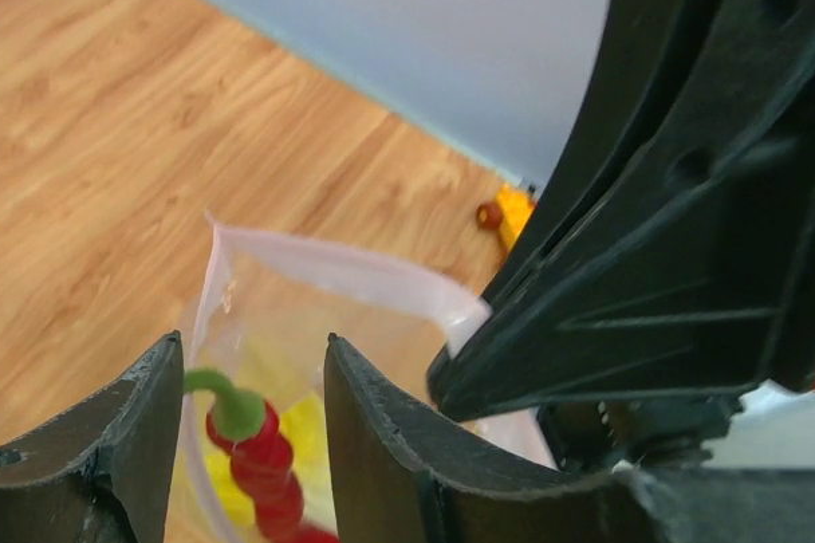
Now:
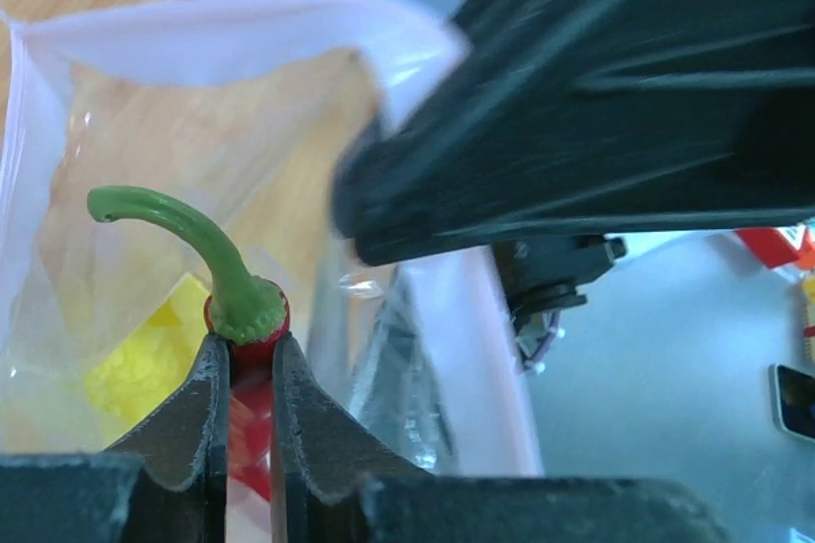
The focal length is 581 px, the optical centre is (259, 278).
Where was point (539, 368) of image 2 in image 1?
hidden
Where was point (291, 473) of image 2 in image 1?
on the gripper
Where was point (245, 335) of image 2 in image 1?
moved
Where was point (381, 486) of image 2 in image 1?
on the gripper
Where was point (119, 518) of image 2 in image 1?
on the gripper
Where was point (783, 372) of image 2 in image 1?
out of view
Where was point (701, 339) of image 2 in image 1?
out of view
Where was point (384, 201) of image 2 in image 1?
moved
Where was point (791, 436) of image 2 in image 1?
out of view
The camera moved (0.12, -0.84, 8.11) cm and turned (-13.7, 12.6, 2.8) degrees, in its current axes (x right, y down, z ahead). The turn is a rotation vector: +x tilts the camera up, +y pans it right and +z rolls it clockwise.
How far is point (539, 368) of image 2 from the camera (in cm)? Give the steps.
In image 1: hidden, so can't triangulate
Depth by eye ≈ 48.9 cm
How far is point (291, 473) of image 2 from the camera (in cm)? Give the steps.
In image 1: it moves with the camera, so can't triangulate
Depth by eye ≈ 6.7 cm
